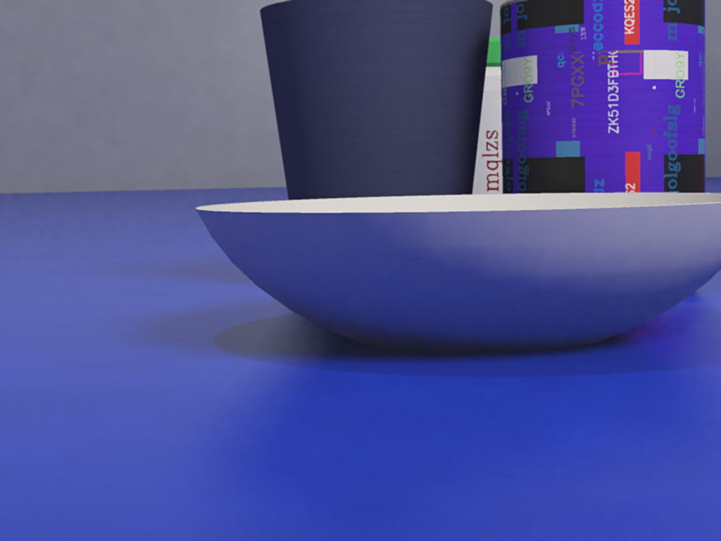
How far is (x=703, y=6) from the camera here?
0.462 m

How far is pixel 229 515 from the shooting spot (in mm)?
181

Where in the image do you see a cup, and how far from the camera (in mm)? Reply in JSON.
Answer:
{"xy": [377, 94], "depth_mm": 473}

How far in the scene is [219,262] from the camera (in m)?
0.678

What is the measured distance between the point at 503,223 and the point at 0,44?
10.822ft

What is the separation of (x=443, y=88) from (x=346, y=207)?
0.077 m

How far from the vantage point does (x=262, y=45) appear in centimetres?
342.9

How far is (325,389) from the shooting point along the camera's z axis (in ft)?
0.923

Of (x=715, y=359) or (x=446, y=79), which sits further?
(x=446, y=79)

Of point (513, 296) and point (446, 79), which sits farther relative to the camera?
point (446, 79)

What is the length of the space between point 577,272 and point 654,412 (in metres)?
0.058

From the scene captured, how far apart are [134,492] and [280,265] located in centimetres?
13.1

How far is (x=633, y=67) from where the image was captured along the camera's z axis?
1.451 ft

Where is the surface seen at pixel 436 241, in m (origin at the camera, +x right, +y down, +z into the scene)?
(0.017, -0.007, 0.292)

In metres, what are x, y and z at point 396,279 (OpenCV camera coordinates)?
(0.008, 0.002, 0.303)

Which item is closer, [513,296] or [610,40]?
[513,296]

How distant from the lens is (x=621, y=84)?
0.442 metres

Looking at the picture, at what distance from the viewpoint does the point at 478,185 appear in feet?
2.235
